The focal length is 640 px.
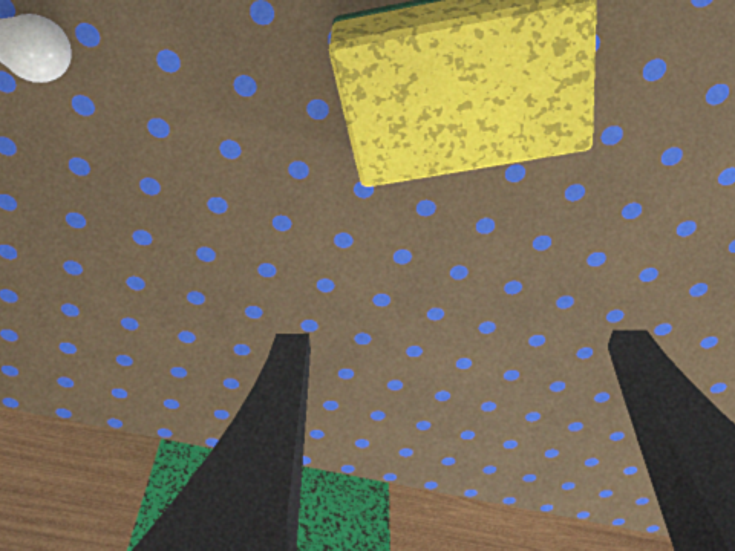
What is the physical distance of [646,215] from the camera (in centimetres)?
28.9

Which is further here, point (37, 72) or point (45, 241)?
point (45, 241)

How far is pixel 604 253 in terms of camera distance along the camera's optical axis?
0.30 m

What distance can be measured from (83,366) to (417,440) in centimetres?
20.1

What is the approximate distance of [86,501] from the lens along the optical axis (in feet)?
6.26

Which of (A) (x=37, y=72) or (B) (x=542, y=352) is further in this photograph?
(B) (x=542, y=352)

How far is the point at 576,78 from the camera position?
0.22 m

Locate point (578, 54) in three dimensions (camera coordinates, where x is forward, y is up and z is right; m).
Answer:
(0.212, 0.074, 0.071)

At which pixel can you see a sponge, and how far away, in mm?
[464,83], 219 mm

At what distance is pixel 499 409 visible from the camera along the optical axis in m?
0.38

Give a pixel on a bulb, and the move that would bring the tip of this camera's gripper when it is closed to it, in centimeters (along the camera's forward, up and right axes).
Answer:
(16, 43), offset (8.3, 9.3, -14.0)

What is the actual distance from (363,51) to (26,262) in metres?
0.20

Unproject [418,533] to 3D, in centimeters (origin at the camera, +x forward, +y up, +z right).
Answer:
(202.3, -82.1, 16.4)

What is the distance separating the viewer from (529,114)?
226 mm

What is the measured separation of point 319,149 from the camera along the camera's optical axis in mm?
270

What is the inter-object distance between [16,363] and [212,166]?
0.589 feet

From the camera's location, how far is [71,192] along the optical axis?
28.5 centimetres

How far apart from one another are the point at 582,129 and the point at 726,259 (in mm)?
131
